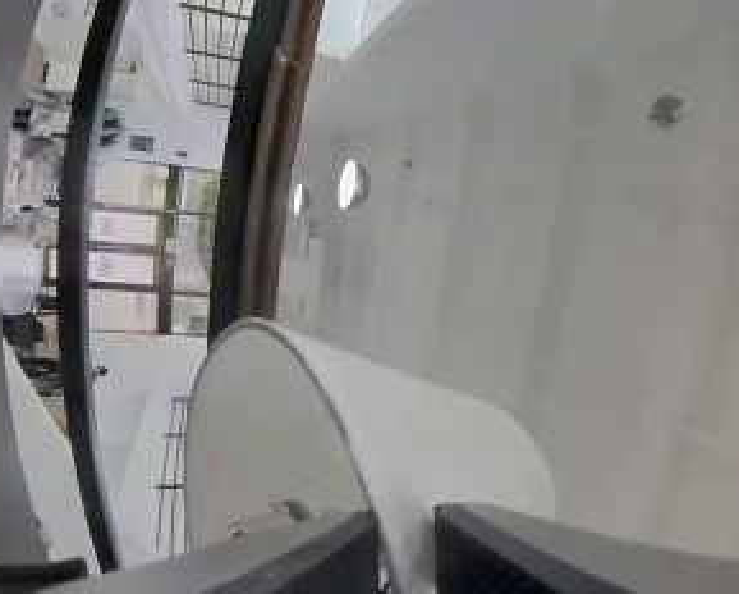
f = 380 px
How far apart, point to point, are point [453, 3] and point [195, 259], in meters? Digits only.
5.456

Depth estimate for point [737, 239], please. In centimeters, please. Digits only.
169.3

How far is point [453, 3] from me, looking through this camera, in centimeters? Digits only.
270.2

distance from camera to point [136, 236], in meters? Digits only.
5.847

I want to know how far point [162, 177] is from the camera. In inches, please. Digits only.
235.4

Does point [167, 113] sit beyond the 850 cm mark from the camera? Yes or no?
No

